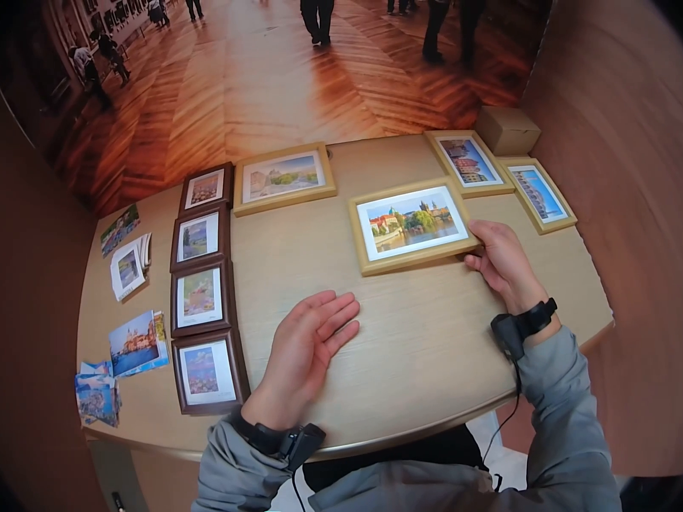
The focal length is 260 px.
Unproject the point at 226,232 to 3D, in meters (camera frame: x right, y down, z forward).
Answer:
(-0.208, -0.043, 0.444)

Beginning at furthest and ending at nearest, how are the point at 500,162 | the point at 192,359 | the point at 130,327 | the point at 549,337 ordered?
the point at 500,162
the point at 130,327
the point at 192,359
the point at 549,337

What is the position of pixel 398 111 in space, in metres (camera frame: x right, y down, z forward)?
(0.120, -0.308, 0.490)

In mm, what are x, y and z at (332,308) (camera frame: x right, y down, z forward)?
(-13, 72, 358)

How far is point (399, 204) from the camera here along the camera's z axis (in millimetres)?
435

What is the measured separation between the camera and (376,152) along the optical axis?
53.8 centimetres

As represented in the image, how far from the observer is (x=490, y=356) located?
32.3cm

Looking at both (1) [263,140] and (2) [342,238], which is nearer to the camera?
(2) [342,238]

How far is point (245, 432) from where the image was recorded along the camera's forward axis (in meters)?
0.244

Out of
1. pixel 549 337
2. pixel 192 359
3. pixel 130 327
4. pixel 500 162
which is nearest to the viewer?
pixel 549 337

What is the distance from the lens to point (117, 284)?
1.282ft

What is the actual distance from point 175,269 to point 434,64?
62.0cm

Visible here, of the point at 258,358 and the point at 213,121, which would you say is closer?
the point at 258,358

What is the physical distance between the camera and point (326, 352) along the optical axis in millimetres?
334

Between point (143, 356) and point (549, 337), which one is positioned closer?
point (549, 337)

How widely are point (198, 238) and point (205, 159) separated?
0.617 ft

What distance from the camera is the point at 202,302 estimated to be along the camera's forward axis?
1.229 ft

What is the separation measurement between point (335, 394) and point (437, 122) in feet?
1.937

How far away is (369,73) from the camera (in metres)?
0.399

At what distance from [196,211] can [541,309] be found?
0.613 meters

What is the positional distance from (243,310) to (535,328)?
435mm

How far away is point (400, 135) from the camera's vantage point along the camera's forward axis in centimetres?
55.0

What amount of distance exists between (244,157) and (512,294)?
1.863 ft
